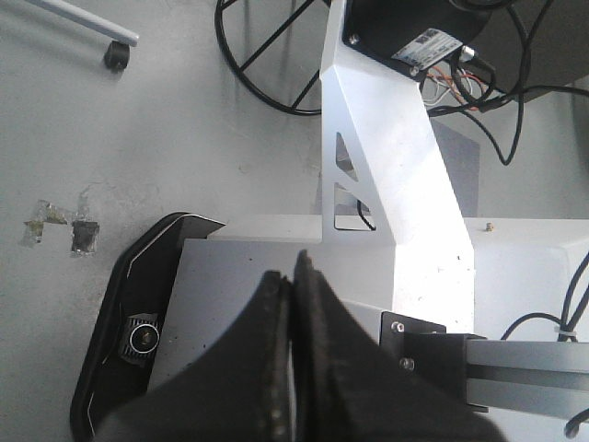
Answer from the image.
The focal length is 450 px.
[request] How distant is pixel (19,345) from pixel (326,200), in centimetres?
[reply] 72.4 cm
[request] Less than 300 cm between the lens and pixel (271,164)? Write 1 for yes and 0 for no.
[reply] 1
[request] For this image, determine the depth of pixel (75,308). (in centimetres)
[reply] 94.9 cm
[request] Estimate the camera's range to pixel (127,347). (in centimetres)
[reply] 82.4 cm
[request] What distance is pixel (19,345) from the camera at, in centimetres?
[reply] 88.3 cm
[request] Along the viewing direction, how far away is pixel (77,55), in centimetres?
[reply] 107.7 cm
